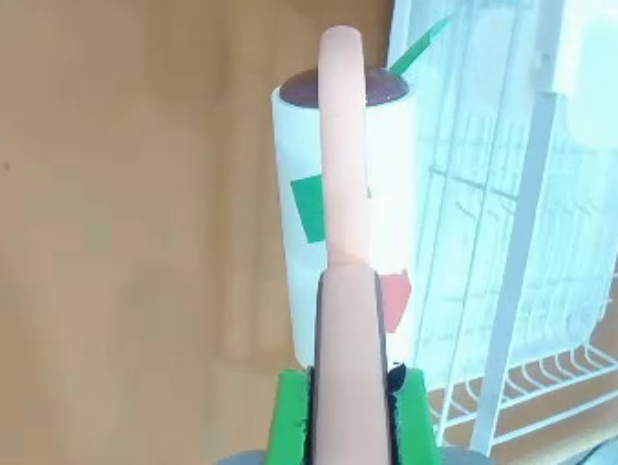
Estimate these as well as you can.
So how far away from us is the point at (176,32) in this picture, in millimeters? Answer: 357 millimeters.
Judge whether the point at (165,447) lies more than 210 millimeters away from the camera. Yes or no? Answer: Yes.
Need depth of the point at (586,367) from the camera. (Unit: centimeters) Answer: 64.0 centimeters.
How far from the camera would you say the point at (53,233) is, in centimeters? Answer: 34.7 centimeters.
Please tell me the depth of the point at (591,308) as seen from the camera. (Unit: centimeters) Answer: 65.4 centimeters.
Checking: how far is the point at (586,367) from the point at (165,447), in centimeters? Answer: 44.3 centimeters.
